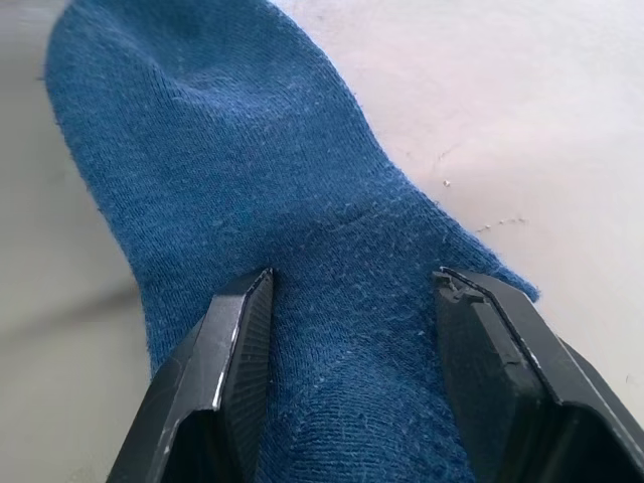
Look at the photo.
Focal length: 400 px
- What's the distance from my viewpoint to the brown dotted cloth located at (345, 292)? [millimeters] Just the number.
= not in view
- What's the range from the camera to pixel (293, 143)? [millimeters] Just the number.
= 111
- Let me know the depth of the flat cloth located at (253, 152). [millimeters] Just the number.
= 110
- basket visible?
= no
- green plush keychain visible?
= no
